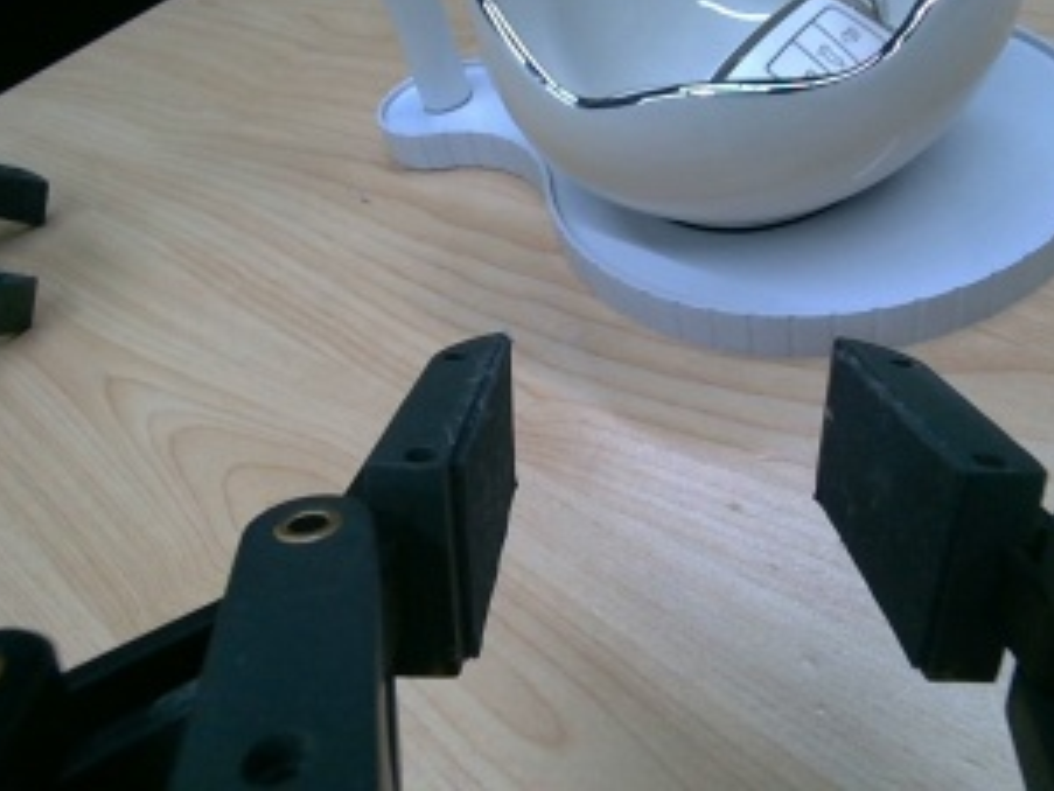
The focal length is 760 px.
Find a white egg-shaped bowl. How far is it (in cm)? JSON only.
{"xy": [618, 29], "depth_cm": 23.6}
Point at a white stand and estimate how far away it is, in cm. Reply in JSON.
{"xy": [894, 267], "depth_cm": 19.2}
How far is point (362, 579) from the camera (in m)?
0.064
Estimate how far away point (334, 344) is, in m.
0.240
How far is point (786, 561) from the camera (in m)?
0.162
